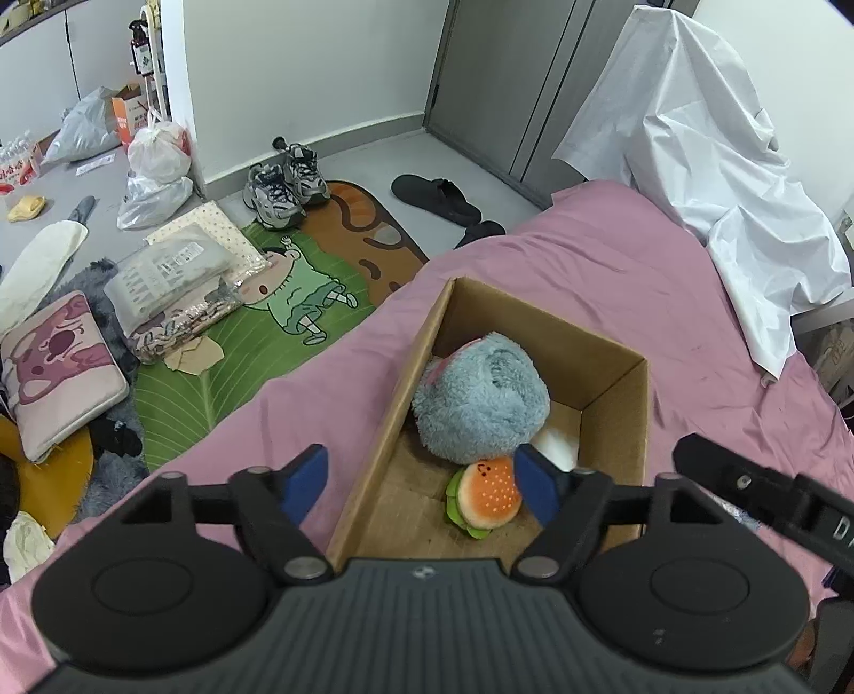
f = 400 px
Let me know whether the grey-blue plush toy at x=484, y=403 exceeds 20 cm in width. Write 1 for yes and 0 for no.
0
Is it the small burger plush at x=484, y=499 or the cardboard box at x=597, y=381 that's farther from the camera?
cardboard box
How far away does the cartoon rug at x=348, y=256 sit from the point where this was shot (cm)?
98.4
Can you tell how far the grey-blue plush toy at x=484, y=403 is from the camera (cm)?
23.1
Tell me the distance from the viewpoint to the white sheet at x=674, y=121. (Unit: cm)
48.3
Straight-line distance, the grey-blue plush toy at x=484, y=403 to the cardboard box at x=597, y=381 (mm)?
111
